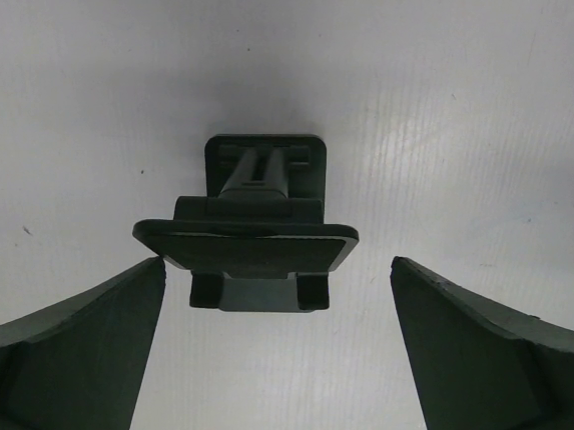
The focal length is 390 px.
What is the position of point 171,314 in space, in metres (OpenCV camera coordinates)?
(-0.079, 0.068, 0.266)

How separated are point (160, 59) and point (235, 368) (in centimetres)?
20.9

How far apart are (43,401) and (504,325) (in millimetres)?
94

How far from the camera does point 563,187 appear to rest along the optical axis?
23.5 centimetres

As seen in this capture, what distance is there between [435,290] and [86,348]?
0.089 m

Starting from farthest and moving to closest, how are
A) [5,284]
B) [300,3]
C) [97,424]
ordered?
[5,284]
[300,3]
[97,424]

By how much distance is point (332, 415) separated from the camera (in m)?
0.292

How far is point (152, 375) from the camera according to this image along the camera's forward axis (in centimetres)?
28.2

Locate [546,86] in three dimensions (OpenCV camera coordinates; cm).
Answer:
(14.3, -7.1, 21.7)

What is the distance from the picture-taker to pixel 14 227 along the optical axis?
247mm

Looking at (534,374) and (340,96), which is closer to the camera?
(534,374)

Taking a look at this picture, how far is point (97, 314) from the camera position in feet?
0.310

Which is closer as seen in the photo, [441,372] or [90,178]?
[441,372]

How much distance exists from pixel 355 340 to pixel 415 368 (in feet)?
0.504

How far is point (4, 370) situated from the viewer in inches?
2.49

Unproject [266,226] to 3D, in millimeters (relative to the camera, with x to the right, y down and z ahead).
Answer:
(-6, 3, 111)

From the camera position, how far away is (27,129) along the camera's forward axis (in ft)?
0.747

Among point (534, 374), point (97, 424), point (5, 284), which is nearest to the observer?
point (534, 374)

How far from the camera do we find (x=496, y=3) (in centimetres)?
20.5

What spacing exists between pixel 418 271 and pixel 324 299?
0.078 meters

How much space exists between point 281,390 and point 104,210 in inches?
6.95

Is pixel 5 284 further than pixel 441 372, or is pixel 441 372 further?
pixel 5 284

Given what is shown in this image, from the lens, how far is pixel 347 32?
210 mm
